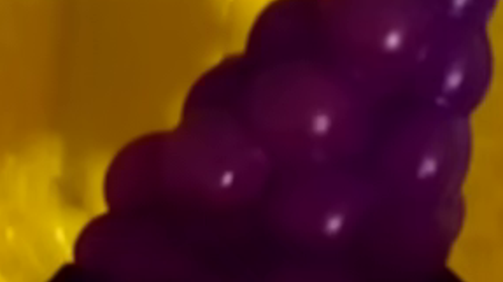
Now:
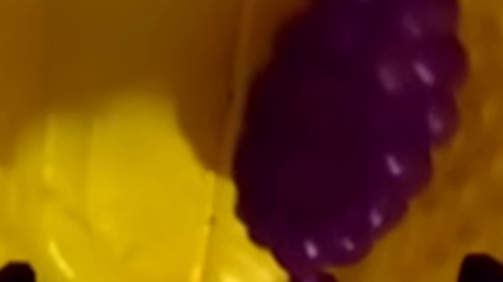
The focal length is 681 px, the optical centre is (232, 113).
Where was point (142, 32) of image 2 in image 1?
[141, 36]
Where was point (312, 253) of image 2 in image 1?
moved
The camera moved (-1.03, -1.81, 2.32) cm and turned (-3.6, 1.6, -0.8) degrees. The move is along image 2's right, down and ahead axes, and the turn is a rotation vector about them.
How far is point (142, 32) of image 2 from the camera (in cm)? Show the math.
Match in image 1: (141, 36)
Lens distortion: small
Without the rotation = (141, 36) rotated by (3.6, -1.6, 0.8) degrees = (122, -10)
Shift in y = -10 - 32 = -42 px
Pixels from centre = -10 - 113 = -123 px
Depth = (focal length * move down - pixels from centre * move ahead) / shift = (681 * (-1.81) - (-123) * 2.32) / (-42) = (-1232.61 - (-285.36)) / (-42) = -947.25 / (-42) = 22.6 cm
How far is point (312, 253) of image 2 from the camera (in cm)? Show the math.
Match in image 1: it moved, so can't triangulate
Depth by eye ~ 20.3 cm
